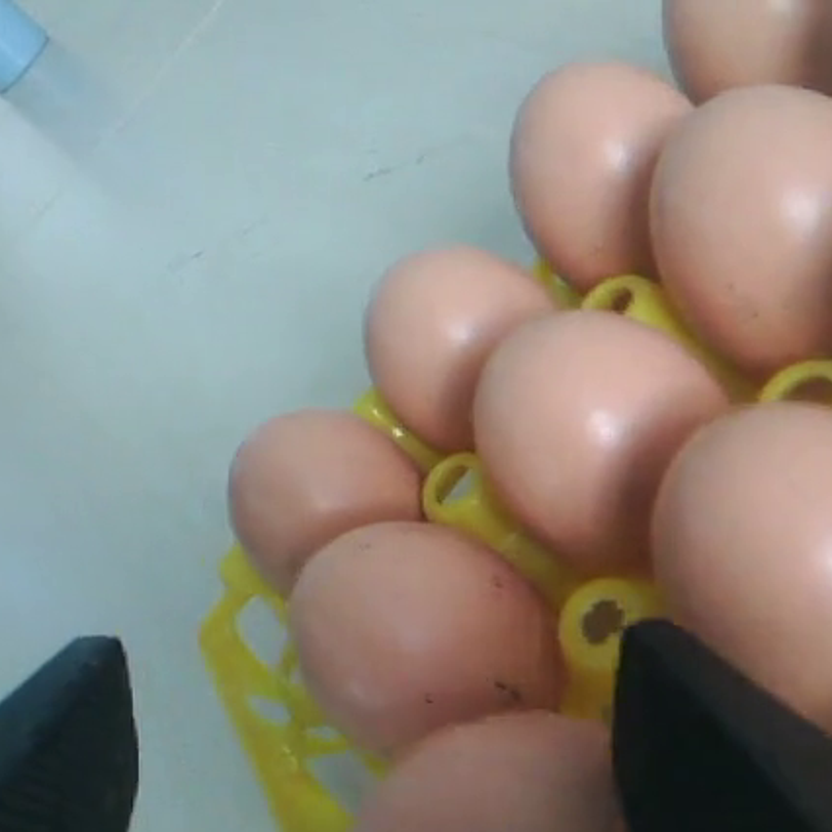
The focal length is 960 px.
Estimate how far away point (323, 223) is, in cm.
40.0
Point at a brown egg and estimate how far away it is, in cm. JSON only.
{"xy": [424, 635], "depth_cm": 15.6}
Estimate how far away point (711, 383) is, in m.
0.16
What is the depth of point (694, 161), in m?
0.17
